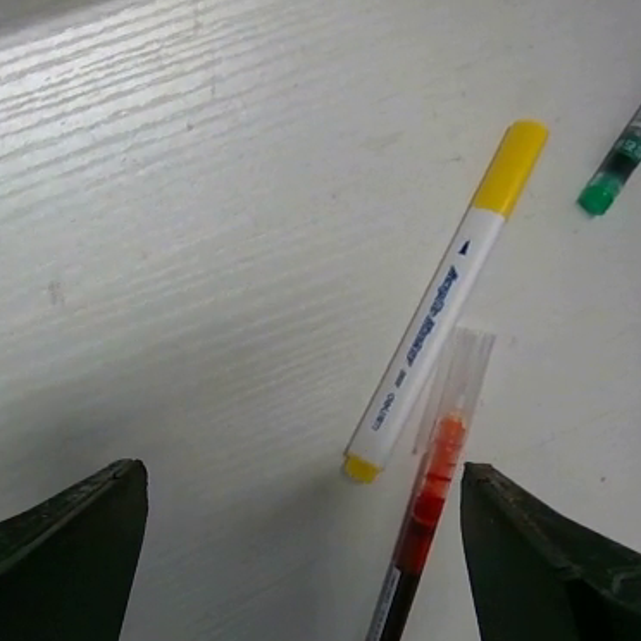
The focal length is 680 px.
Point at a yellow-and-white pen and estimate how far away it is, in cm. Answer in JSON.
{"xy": [493, 204], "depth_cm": 21.0}
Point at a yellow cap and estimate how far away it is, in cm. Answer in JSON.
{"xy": [522, 143], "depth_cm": 20.7}
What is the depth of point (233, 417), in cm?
20.2
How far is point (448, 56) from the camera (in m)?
0.20
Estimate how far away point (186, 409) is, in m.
0.20
